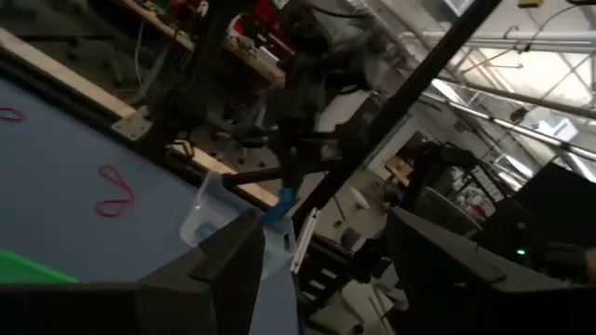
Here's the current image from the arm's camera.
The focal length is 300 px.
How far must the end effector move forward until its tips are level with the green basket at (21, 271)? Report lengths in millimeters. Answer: About 122 mm.
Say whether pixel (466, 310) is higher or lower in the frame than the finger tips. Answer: Lower.
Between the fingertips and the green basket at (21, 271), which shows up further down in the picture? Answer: The green basket at (21, 271).
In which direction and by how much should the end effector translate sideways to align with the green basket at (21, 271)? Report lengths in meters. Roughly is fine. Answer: Left 0.26 m.
